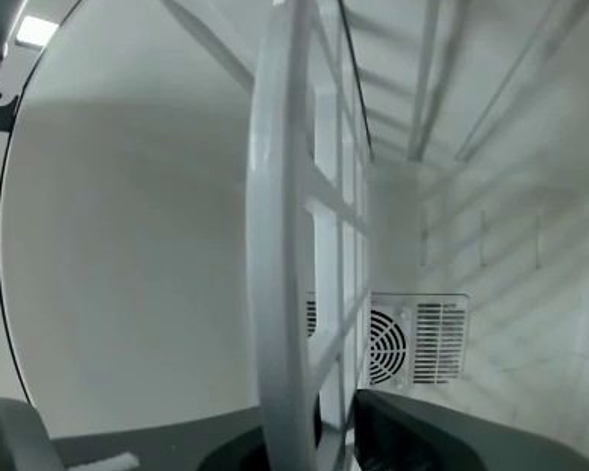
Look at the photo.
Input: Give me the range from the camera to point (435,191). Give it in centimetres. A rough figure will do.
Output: 19 cm
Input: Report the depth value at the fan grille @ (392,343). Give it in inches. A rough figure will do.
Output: 8 in
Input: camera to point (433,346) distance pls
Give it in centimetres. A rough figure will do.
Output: 18 cm
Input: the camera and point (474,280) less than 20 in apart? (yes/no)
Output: Yes
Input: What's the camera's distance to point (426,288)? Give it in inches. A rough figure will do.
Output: 7 in
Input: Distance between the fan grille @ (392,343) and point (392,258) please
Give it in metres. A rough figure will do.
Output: 0.09 m
